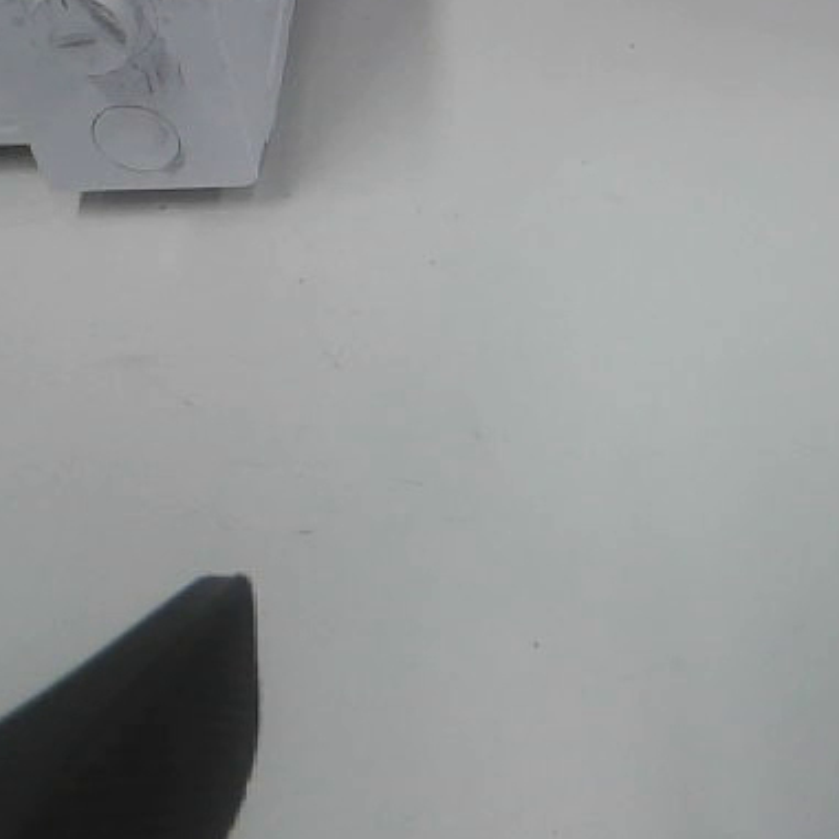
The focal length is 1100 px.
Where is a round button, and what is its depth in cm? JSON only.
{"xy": [133, 137], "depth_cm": 48.6}
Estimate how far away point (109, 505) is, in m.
0.414
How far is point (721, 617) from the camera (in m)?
0.387
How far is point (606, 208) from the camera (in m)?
0.532
